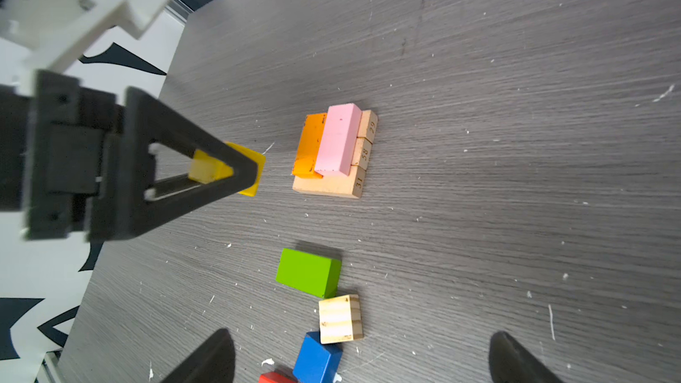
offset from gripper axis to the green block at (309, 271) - Left 4 cm, then down 9 cm.
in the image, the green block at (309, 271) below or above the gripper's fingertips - Above.
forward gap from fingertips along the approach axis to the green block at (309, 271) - 12 cm.
